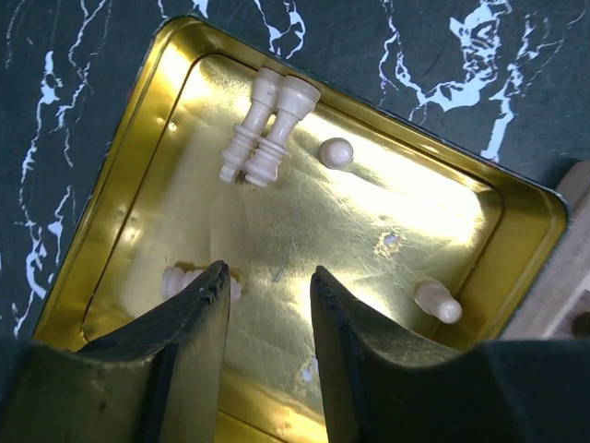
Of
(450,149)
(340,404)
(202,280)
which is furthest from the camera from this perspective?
(450,149)

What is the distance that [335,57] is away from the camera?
0.197 metres

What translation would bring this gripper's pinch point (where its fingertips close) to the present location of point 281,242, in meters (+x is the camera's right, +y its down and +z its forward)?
(0.003, -0.009, 0.053)

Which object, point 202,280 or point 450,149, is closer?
point 202,280

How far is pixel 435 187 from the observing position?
0.197 metres

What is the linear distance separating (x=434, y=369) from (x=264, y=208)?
0.162 metres

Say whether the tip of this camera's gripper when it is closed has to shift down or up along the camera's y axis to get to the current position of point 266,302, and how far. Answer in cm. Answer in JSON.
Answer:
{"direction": "down", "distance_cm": 2.2}

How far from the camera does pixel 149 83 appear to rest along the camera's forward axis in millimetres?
170

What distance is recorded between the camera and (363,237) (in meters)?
0.200

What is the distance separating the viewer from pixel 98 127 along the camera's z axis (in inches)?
7.95

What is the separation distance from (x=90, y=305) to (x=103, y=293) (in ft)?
0.033

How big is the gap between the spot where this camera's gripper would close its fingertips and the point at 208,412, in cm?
5.9

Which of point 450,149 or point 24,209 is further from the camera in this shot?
point 24,209

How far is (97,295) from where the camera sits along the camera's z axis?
0.208 metres

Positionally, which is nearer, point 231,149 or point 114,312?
point 231,149

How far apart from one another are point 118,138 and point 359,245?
0.403 feet

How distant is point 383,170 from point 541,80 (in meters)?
0.087

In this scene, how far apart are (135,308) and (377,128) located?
15.5 cm

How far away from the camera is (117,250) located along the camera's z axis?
0.205 metres

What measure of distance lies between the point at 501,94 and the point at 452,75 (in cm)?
2.5

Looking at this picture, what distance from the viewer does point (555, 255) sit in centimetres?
17.8

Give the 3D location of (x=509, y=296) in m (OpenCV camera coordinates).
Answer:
(0.092, 0.032, 0.174)

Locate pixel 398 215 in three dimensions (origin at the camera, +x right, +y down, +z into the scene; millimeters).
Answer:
(51, -3, 199)

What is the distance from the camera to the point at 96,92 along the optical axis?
0.200m

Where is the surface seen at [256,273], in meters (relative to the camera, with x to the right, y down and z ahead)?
(-0.020, 0.027, 0.204)

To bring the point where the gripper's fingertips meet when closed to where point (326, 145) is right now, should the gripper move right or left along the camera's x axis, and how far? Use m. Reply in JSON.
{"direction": "right", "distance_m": 0.024}

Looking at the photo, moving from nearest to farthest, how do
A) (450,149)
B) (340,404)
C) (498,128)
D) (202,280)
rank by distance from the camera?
(340,404) < (202,280) < (450,149) < (498,128)
